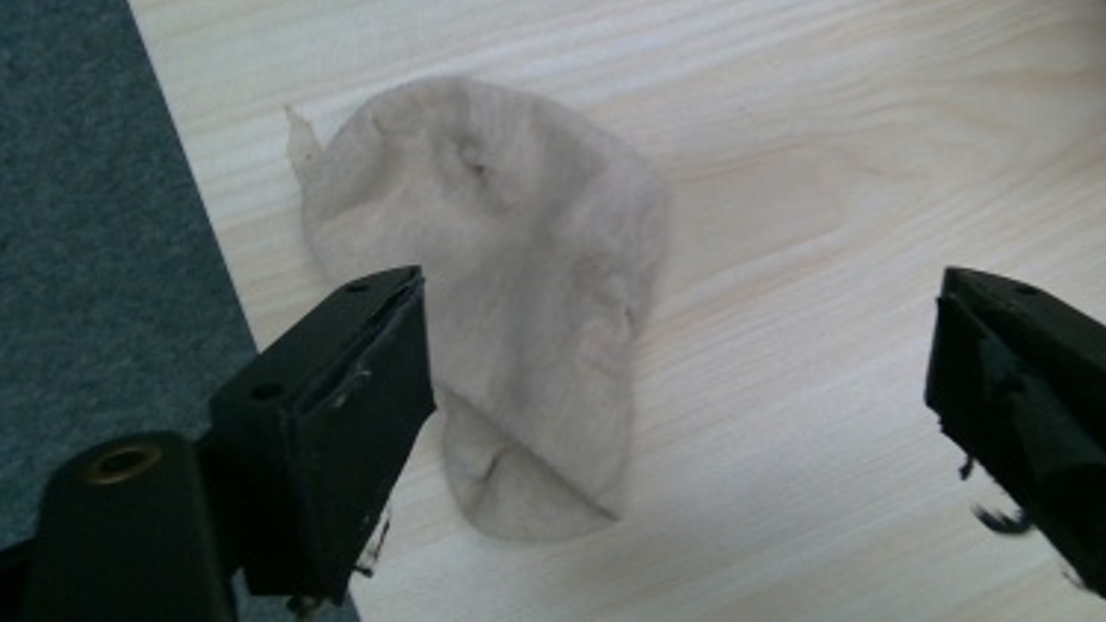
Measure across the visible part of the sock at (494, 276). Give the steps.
Real size ≈ 13.6 cm
Endpoints: (461, 76), (538, 541)
Apparent size = √((538 − 461)² + (541 − 76)²) = 471 px
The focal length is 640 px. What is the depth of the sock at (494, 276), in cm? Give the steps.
Depth = focal length × real size ÷ apparent size = 640 × 13.6 ÷ 471 = 18.5 cm
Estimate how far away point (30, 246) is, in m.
0.749
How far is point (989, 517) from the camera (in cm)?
20.2
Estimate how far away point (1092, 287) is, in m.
0.210
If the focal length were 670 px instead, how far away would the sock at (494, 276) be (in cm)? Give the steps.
Depth = focal length × real size ÷ apparent size = 670 × 13.6 ÷ 471 = 19.3 cm
